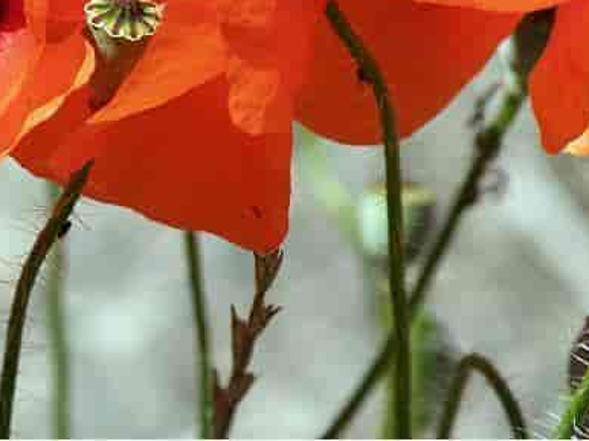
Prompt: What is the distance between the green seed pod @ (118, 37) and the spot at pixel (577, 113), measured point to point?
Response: Straight-line distance, the green seed pod @ (118, 37) to the spot at pixel (577, 113): 0.065 m.

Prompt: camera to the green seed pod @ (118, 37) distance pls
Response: The green seed pod @ (118, 37) is at a depth of 0.332 m.

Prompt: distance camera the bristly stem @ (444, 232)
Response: From the lens, the bristly stem @ (444, 232) is about 0.395 m away.

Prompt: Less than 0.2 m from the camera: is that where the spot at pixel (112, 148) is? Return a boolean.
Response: false

